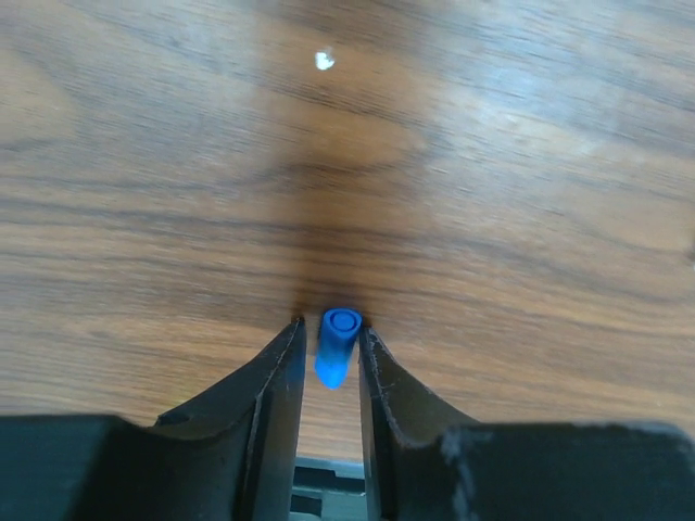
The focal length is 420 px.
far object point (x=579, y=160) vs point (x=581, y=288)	point (x=581, y=288)
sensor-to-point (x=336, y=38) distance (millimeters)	87
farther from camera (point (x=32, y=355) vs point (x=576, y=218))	point (x=32, y=355)
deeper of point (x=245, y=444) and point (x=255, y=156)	point (x=255, y=156)
